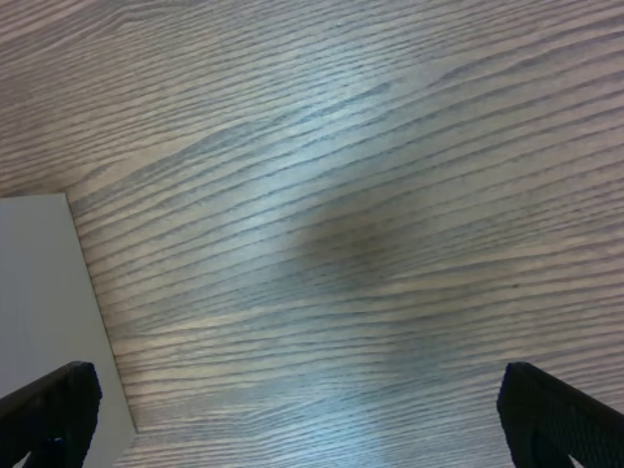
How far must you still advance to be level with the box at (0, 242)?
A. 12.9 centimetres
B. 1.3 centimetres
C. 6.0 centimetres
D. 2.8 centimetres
A

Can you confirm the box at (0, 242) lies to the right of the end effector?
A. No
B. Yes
A

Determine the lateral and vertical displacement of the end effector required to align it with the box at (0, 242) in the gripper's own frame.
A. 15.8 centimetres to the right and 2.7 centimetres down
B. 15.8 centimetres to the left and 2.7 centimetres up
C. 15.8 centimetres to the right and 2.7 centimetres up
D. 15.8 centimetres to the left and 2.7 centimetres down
D

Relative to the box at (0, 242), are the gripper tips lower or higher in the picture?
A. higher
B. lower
B

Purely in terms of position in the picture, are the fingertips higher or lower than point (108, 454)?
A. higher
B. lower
A

